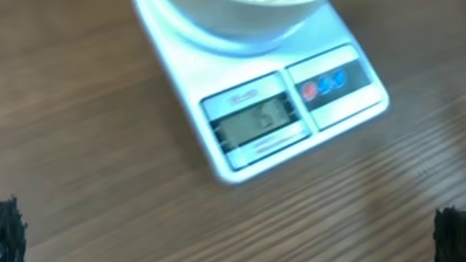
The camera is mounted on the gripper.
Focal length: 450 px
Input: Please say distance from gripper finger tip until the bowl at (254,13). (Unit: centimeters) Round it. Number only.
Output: 19
